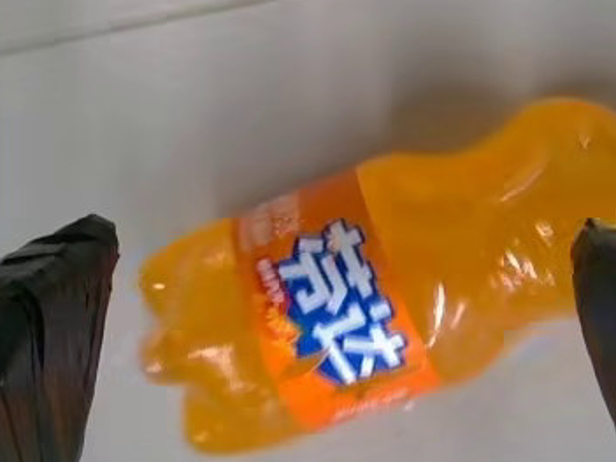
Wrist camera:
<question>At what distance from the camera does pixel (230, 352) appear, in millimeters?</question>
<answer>I'd estimate 162 millimeters.</answer>
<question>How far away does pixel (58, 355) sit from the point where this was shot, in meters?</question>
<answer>0.078 meters, roughly.</answer>
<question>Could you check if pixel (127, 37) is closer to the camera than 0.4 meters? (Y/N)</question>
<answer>Y</answer>
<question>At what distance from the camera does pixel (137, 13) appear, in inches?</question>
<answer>That's 8.5 inches.</answer>
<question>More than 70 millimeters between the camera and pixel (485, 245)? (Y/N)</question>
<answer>Y</answer>
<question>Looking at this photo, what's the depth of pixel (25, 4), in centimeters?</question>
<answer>The camera is 22.4 centimeters from pixel (25, 4).</answer>
